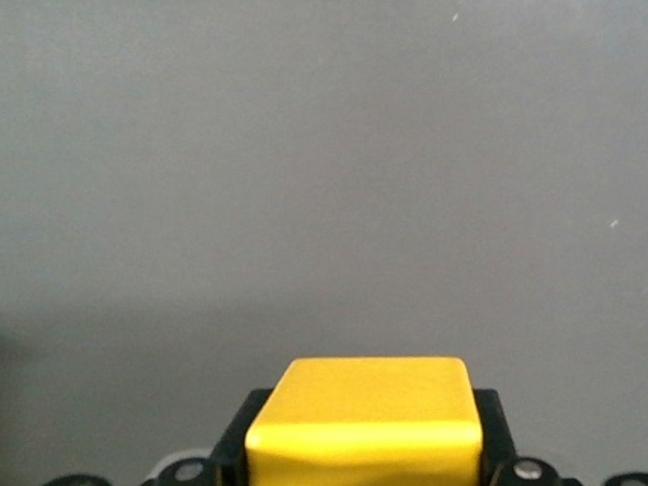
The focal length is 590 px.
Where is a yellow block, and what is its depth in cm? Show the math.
Pixel: (363, 446)
Endpoints: (249, 469), (478, 469)
Apparent size = 478 - 249 = 229 px
Real size: about 4.8 cm
Depth = focal length * real size / apparent size = 590 * 4.8 / 229 = 12.4 cm
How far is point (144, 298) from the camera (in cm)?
56.2
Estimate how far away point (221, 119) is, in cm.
52.9
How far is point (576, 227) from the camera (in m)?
0.539
